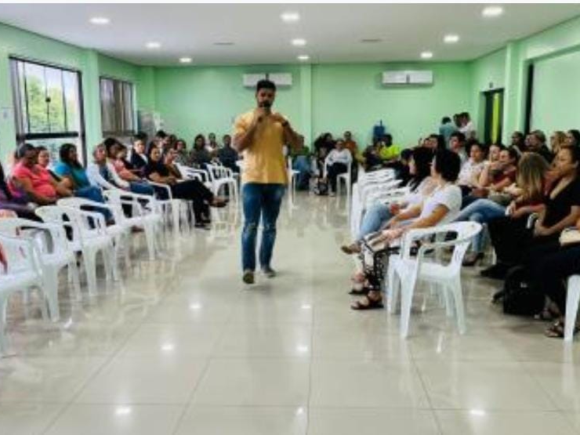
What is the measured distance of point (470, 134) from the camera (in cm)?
1157

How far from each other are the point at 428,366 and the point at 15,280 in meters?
2.18

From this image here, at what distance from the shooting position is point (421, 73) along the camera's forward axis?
506 inches

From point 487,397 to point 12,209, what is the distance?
3.79 metres

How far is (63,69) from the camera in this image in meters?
9.04

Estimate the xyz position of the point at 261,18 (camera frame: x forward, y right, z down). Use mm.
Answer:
(7075, -345, -2395)

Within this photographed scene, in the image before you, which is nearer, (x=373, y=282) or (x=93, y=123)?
(x=373, y=282)

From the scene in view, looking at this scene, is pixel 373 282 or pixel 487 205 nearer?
pixel 373 282

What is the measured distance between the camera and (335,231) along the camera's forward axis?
658 cm

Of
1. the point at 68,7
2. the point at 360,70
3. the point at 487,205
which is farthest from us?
the point at 360,70

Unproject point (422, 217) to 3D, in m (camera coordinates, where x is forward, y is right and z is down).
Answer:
(3.69, 0.82, 0.00)

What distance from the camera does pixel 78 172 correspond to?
18.8ft

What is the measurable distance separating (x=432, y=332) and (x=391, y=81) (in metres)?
10.3

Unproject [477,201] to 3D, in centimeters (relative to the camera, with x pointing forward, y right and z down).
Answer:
(479, 151, -13)

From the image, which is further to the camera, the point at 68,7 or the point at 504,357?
the point at 68,7

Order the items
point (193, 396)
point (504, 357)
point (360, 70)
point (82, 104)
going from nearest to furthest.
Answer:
point (193, 396) → point (504, 357) → point (82, 104) → point (360, 70)

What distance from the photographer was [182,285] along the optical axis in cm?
432

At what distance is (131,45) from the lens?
937 centimetres

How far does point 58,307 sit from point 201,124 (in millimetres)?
10072

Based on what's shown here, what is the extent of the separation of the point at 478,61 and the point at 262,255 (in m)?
9.55

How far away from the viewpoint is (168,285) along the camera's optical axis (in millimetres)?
4332

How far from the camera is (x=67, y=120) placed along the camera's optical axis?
936 cm

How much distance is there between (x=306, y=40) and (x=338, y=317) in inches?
254
